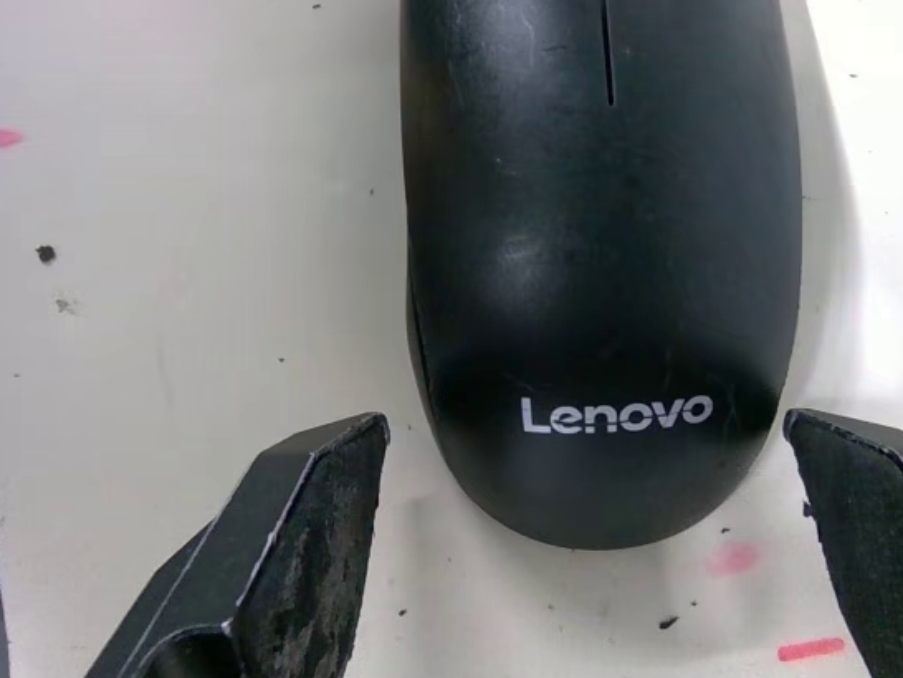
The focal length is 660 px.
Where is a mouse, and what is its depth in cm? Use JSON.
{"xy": [602, 148], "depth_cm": 9.2}
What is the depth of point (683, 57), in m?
0.10
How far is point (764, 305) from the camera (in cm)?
9.7
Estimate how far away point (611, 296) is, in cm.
8.9
